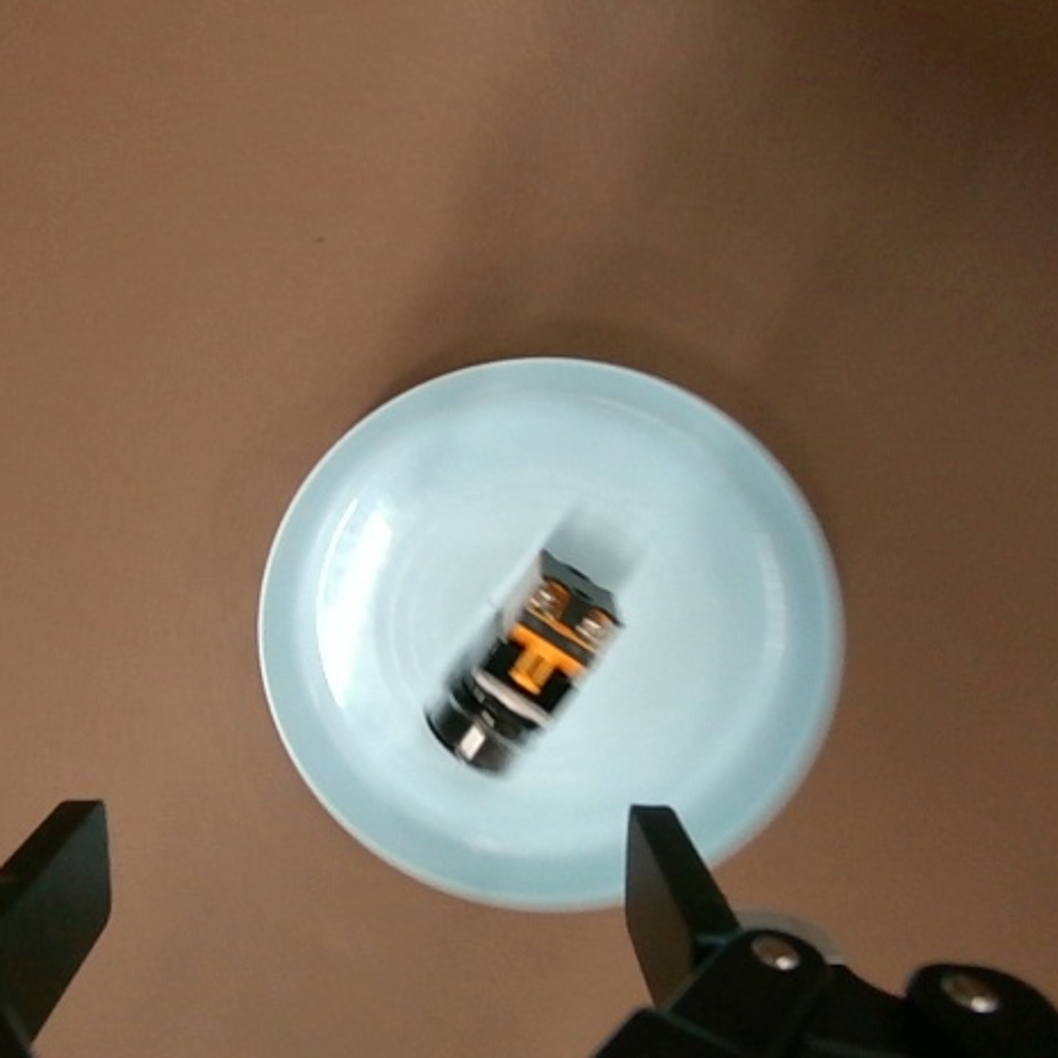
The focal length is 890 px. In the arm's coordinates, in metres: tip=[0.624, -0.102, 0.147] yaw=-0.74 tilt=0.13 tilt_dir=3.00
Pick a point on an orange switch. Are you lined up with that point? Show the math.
Orange switch: pixel (524, 660)
Spot straight below the gripper: (437, 638)
Offset right in the image ~ 0.029 m
Offset up in the image ~ 0.002 m
Image right, in the arm's axes = (cos(yaw), sin(yaw)) = (cos(-0.74), sin(-0.74)) = (0.738, -0.674)
Image up, in the arm's axes = (-sin(yaw), cos(yaw)) = (0.674, 0.738)
Move = offset right * image right + offset up * image up = 0.029 * (0.738, -0.674) + 0.002 * (0.674, 0.738) = (0.023, -0.018) m
Goal = tip + move = (0.624, -0.102) + (0.023, -0.018) = (0.647, -0.120) m
Distance to move = sqrt(0.023**2 + (-0.018)**2) = 0.029 m
Lined up (within 0.02 m)? 0.029 >= 0.02, so no
